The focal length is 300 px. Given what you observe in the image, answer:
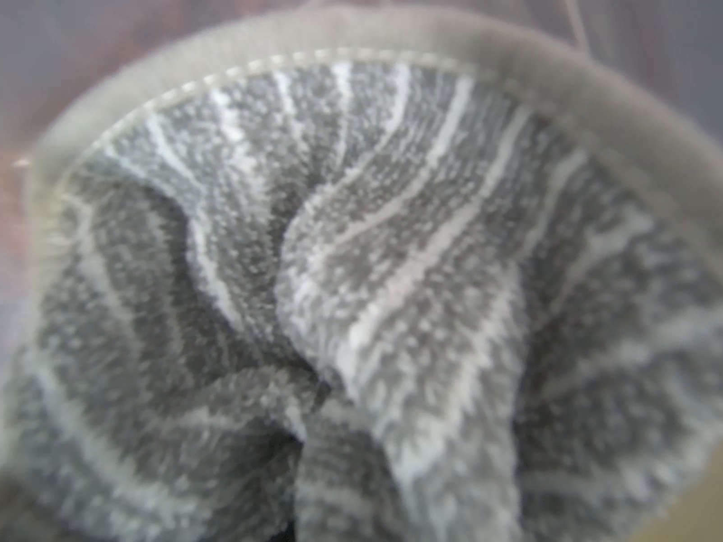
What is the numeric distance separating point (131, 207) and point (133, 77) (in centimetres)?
2.2

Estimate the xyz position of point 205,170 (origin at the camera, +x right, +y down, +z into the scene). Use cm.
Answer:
(-3.1, -1.9, 6.0)

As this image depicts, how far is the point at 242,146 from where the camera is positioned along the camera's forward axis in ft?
0.192

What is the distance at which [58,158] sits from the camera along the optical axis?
5.5 cm

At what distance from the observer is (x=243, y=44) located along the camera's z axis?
0.174 feet

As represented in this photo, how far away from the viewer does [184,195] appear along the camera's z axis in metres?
0.062

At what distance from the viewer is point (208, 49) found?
0.171ft

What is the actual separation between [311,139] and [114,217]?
0.041 m

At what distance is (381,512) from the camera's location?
0.162 ft

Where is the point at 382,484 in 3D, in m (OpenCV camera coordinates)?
(0.003, 0.033, 0.051)

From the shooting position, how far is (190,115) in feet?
0.183

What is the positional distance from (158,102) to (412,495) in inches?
2.97

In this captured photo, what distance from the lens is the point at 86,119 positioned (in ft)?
0.176

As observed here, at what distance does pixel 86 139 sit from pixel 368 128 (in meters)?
0.052

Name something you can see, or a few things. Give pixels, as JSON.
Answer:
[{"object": "grey striped cloth", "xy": [377, 281]}]
